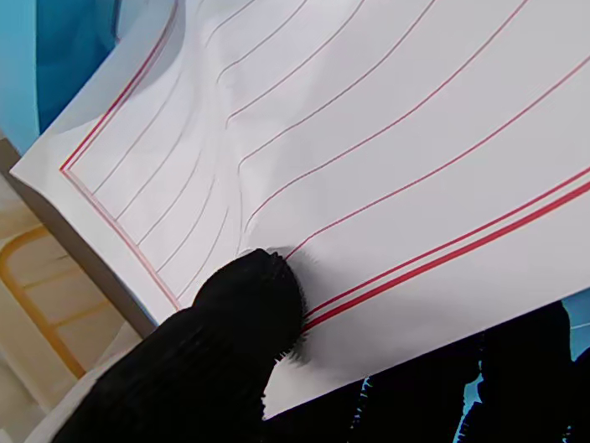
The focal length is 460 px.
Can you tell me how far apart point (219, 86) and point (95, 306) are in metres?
0.379

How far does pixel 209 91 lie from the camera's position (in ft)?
0.662

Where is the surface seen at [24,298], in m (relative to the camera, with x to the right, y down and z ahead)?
(-0.271, 0.079, 0.475)

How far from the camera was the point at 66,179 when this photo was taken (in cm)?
23.6

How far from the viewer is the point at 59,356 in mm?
451

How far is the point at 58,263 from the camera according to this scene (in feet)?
1.681

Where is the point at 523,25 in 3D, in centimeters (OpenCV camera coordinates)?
(5.6, -4.7, 11.3)

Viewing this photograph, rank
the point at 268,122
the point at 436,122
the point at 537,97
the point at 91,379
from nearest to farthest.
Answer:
the point at 537,97, the point at 436,122, the point at 268,122, the point at 91,379

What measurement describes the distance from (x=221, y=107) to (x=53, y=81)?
0.070m

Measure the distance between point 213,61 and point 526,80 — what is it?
123 millimetres

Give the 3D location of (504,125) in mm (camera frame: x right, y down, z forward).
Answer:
(57, -26, 124)

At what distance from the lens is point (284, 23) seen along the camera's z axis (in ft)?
0.536

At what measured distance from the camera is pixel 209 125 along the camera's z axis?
0.673ft

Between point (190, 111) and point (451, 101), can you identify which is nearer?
point (451, 101)

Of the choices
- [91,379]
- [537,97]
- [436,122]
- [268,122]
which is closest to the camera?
[537,97]

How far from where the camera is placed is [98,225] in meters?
0.238

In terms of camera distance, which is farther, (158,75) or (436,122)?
(158,75)

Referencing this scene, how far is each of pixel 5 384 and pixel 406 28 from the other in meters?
0.454

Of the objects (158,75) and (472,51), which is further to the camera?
(158,75)

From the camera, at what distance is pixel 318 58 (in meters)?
0.159

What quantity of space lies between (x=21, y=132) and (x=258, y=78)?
13.1cm

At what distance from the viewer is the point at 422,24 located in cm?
13.0

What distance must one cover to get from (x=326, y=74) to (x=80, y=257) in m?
0.431
